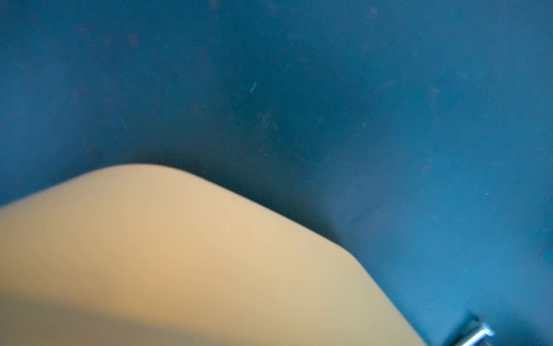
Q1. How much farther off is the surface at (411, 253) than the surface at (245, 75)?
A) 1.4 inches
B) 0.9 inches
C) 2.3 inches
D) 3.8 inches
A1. A)

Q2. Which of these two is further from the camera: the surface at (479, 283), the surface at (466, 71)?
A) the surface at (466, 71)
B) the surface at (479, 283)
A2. B)

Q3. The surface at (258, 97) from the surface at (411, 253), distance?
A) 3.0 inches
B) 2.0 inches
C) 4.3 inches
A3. C)

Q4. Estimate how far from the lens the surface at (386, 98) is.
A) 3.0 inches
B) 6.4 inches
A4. A)

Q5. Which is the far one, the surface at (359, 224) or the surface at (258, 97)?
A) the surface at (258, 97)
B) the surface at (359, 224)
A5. B)

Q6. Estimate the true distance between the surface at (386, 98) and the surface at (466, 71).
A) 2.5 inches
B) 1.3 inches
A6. B)

